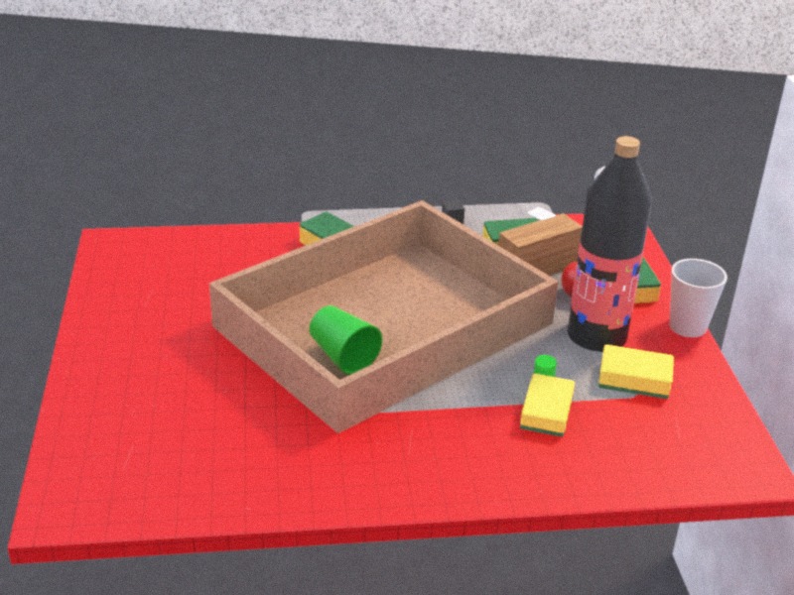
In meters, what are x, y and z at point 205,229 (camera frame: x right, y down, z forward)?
(-0.316, -0.113, 1.850)

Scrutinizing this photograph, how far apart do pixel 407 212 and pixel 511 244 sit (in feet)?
0.591

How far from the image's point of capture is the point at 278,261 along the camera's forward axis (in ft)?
5.364

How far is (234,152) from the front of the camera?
13.199ft

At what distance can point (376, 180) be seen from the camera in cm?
387.4

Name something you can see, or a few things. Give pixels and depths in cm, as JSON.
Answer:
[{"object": "cup", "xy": [694, 296], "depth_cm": 158.7}, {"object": "sponge", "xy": [547, 405], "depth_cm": 145.2}]

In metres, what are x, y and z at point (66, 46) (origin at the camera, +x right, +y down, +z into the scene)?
(-1.420, -1.083, 4.807)

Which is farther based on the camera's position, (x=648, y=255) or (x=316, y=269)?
(x=648, y=255)

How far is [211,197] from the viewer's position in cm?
374.0

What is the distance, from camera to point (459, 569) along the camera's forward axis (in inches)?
94.99

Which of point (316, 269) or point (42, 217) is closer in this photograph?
point (316, 269)

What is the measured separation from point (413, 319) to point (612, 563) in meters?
1.064

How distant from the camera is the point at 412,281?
173.3 cm

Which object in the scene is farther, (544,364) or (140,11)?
(140,11)

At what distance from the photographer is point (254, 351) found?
154.3 cm

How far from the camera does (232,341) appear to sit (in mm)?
1587

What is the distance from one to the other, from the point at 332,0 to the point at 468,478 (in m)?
3.826

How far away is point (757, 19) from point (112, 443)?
3.990 m
